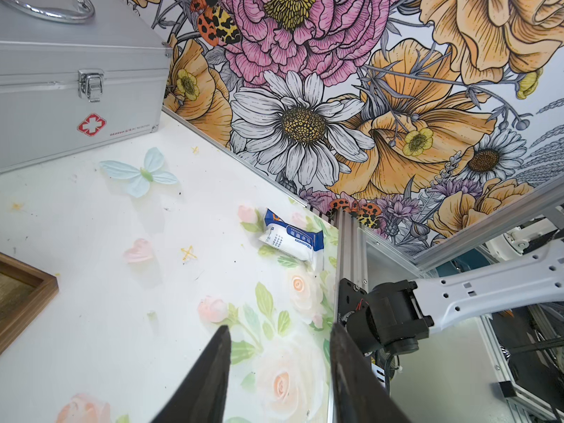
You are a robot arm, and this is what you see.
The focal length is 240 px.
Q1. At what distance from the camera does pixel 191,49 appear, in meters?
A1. About 0.508 meters.

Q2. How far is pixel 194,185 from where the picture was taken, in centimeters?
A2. About 45.4 centimeters.

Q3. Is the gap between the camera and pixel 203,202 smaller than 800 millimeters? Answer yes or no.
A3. Yes.

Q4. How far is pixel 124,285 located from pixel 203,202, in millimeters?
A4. About 179 millimeters.

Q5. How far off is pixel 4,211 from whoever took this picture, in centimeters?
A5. About 28.7 centimeters.

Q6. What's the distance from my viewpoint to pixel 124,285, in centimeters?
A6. About 30.9 centimeters.

